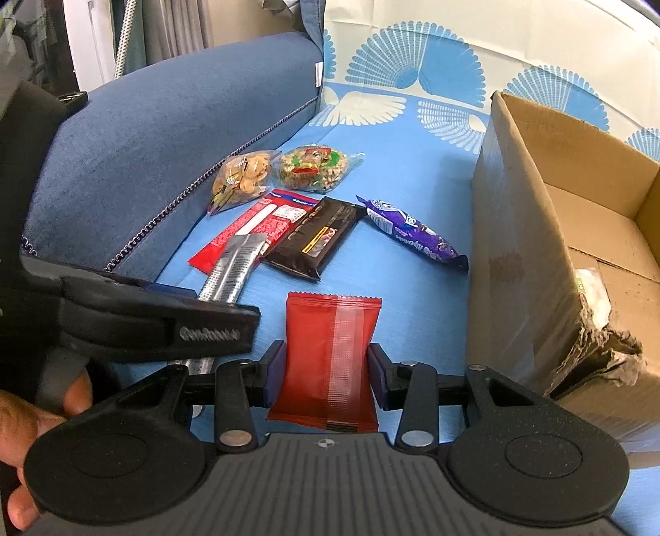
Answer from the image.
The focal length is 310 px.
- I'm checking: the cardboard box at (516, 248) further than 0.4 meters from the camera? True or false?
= False.
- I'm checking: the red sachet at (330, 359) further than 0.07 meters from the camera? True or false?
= True.
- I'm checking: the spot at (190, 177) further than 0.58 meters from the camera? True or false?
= False.
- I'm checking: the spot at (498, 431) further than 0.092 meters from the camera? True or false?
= False.
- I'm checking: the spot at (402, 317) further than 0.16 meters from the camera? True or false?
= True.
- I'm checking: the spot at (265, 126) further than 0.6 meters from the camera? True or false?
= False.
